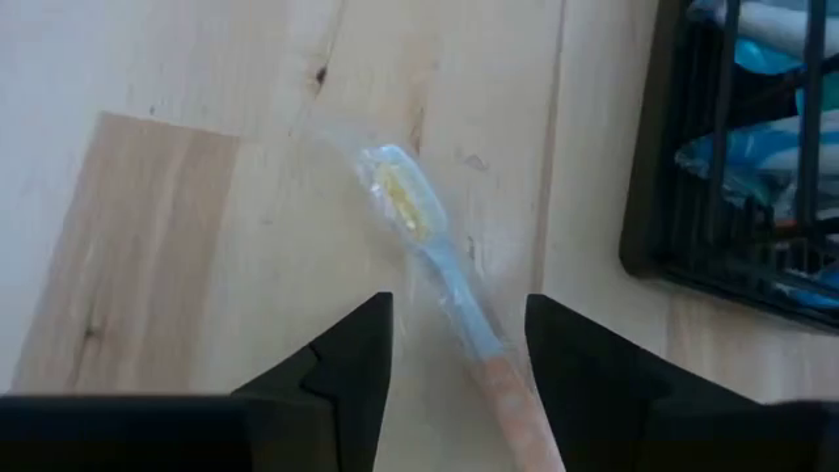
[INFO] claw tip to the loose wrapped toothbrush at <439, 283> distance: 0.018 m
